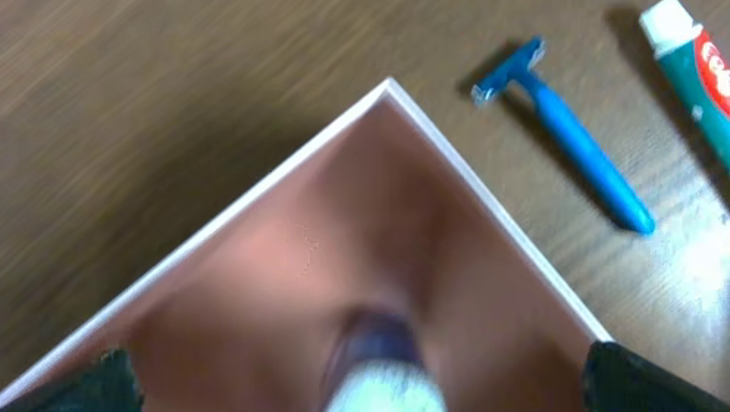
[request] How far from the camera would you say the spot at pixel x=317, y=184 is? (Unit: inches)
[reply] Around 9.8 inches.
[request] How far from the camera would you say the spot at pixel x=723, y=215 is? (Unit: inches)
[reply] Around 9.7 inches.
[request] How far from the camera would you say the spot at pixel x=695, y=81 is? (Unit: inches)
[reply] Around 9.1 inches.
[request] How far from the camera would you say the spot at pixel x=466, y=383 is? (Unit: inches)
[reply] Around 9.7 inches.
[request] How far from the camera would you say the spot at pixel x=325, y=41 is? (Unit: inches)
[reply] Around 9.9 inches.
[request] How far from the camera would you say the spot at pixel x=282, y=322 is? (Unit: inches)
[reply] Around 9.7 inches.
